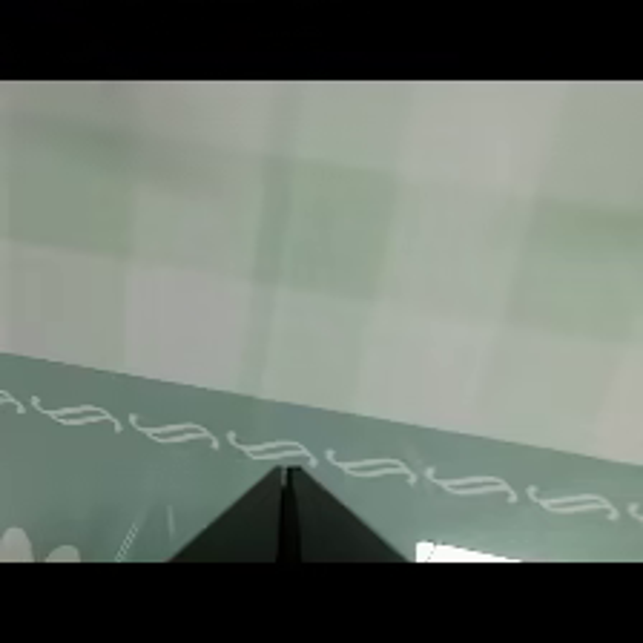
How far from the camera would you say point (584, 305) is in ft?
0.765

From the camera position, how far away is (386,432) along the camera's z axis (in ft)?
0.850

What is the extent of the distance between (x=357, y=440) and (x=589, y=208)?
118mm

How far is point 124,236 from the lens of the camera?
9.43 inches

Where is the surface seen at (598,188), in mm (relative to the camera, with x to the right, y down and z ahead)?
(105, -56, 217)

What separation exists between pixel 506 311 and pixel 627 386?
0.177 ft

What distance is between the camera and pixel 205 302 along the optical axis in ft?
0.809

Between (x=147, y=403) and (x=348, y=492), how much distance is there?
0.292 feet

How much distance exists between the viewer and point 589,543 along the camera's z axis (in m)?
0.264

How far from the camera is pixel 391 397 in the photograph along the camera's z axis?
0.253m

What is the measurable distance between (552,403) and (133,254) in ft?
0.545

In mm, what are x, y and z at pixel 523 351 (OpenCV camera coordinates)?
(90, -2, 242)

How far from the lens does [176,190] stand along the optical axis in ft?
0.757

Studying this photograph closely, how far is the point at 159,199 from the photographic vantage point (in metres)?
0.233

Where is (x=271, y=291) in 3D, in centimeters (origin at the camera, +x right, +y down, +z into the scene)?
(-0.3, -2.4, 24.2)

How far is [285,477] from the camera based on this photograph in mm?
186

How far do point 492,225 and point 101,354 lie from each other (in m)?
0.153

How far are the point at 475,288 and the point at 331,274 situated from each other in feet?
0.167
